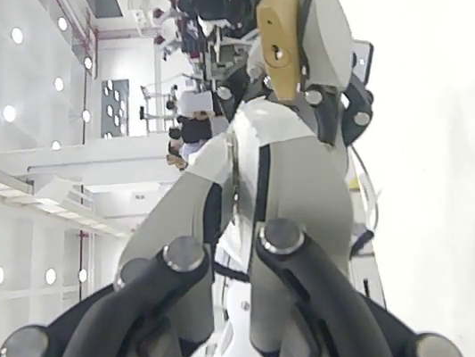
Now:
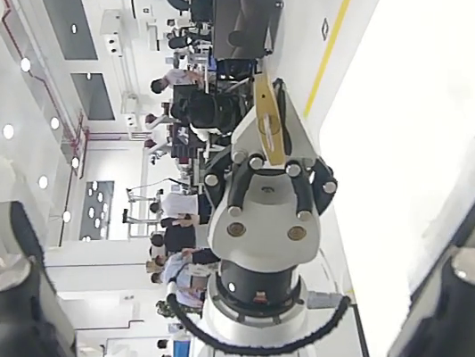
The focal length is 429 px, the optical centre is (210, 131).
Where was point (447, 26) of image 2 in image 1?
out of view
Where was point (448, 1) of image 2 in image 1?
out of view
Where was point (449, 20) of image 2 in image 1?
out of view
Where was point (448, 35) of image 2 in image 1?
out of view
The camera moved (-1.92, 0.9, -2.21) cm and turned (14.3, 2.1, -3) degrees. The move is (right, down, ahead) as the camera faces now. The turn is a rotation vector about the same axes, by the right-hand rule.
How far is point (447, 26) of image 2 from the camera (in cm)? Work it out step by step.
Match in image 1: out of view, so can't triangulate
Depth ≈ 42.2 cm
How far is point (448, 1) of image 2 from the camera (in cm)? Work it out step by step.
Match in image 1: out of view, so can't triangulate
Depth ≈ 42.2 cm
